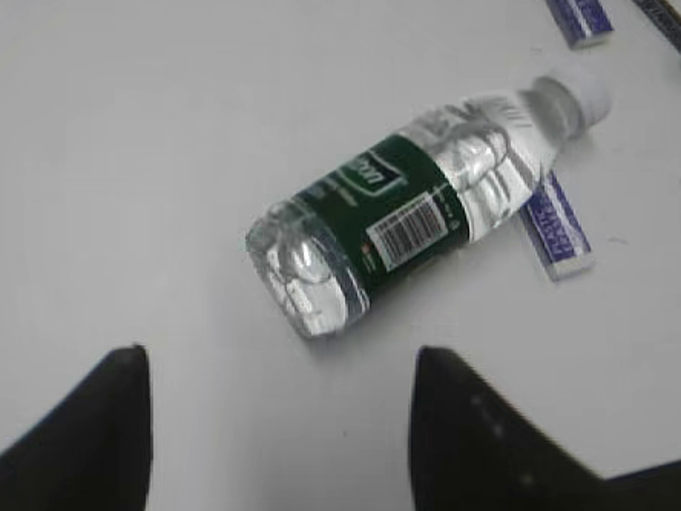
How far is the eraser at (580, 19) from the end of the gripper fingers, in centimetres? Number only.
33.2
